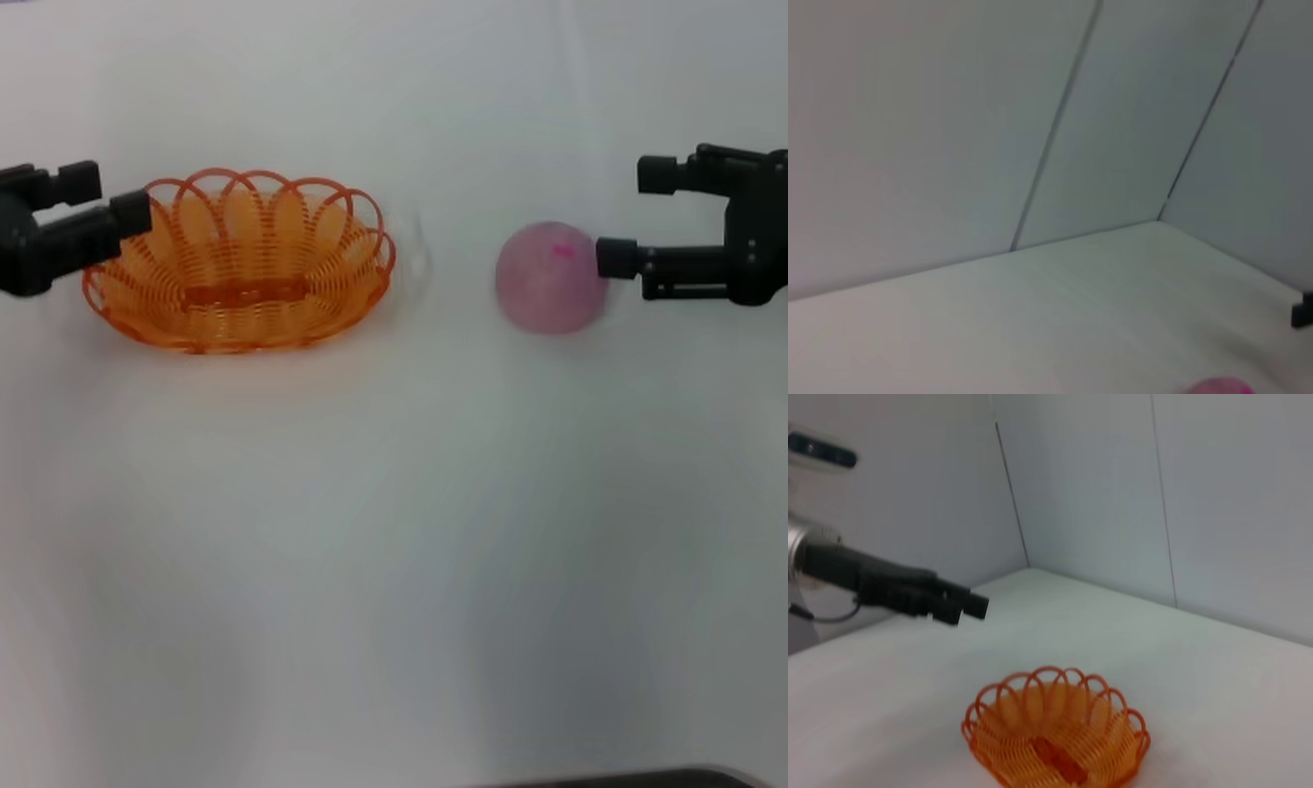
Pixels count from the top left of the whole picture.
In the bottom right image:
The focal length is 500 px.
- is the spot at (944, 530) behind the basket at (1056, 733) depth-wise
= yes
- 400 millimetres — is the spot at (963, 467) closer than that to the camera?
= no
- For this image, is the spot at (1236, 775) less than 200 millimetres away from the camera?
= no
- Could you estimate how far the spot at (1205, 423) is from the camera? I need it in mm. Just the number.
= 514
- Distance from the spot at (980, 543) to the basket at (1056, 733)? I need it in mm. Just the number.
= 553
- Taking the spot at (835, 664) as the closer one, how much farther is the spot at (980, 543)? I need it in mm. Just the number.
= 216
